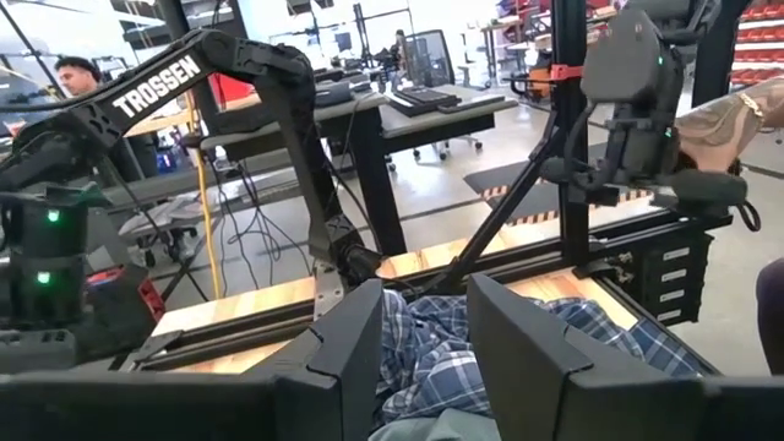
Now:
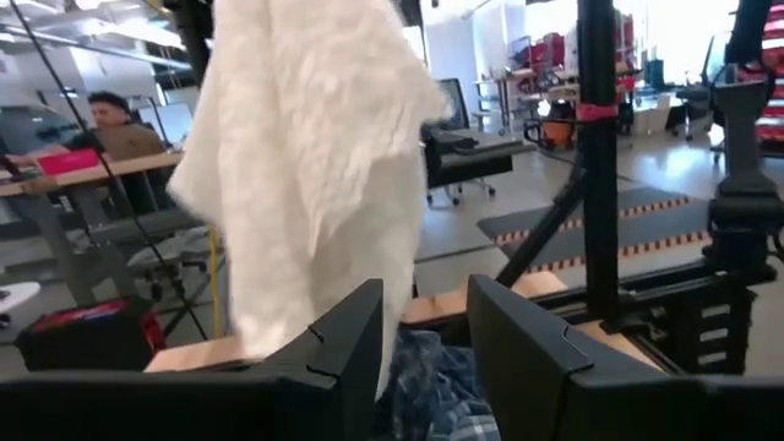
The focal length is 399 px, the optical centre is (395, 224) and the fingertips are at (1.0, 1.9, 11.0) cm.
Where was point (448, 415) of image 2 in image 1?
[431, 354]
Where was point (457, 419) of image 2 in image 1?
[438, 356]
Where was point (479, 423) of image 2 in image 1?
[458, 356]
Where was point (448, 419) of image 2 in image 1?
[431, 357]
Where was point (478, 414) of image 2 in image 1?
[457, 350]
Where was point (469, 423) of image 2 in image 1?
[449, 357]
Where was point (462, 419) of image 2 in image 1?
[443, 355]
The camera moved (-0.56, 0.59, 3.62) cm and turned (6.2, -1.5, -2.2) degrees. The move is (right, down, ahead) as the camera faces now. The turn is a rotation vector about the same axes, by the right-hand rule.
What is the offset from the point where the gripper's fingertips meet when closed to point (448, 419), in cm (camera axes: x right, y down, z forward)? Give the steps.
Match in image 1: (431, 357)
Lens distortion: small, but the shift is too small to rely on once the turn is undone
Depth ≈ 32.2 cm
Right of the camera ≈ 4.4 cm
Down from the camera ≈ 15.9 cm
From the fingertips = (right, down, depth) - fingertips = (4.4, 15.9, 32.2) - (1.0, 1.9, 11.0) = (3.4, 14.0, 21.2) cm
Would closing now pinch that exact spot? no
